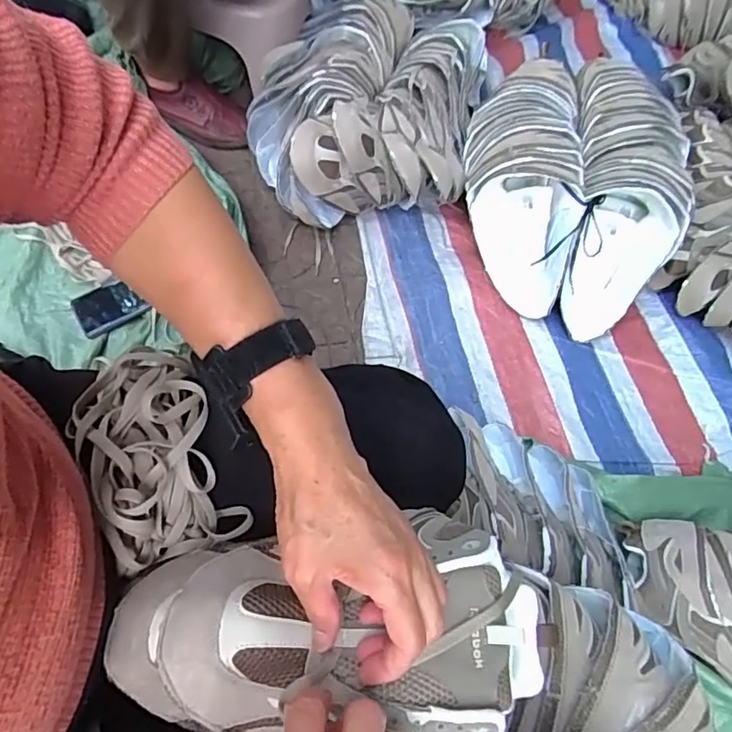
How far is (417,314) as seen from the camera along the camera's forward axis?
905 millimetres

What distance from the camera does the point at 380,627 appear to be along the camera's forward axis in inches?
13.29

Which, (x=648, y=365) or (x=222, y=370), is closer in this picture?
(x=222, y=370)

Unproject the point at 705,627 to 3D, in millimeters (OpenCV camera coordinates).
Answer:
(374, 288, 610)

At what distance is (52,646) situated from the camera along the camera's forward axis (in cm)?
27.5

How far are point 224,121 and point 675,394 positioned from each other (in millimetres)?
891

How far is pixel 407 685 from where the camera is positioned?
0.327 m

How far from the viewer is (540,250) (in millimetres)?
874

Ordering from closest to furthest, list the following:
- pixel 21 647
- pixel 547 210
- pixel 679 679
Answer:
pixel 21 647
pixel 679 679
pixel 547 210

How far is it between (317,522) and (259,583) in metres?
0.078

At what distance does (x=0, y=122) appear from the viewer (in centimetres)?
23.2

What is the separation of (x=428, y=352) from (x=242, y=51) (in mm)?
624

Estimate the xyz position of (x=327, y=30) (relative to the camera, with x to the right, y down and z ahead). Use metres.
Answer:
(-0.067, -0.577, 0.953)

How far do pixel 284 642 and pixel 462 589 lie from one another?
0.114 meters

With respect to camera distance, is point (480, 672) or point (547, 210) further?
point (547, 210)

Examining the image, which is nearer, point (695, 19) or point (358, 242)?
point (358, 242)

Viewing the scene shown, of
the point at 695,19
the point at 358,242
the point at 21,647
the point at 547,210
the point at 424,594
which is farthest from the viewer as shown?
the point at 695,19

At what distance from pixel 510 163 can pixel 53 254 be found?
2.384 feet

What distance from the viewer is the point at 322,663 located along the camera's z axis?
32.6 cm

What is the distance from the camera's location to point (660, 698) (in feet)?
1.438

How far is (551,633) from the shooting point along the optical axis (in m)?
0.403

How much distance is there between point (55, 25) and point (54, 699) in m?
0.333

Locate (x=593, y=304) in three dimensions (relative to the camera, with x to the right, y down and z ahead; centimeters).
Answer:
(36.5, -9.8, 88.9)
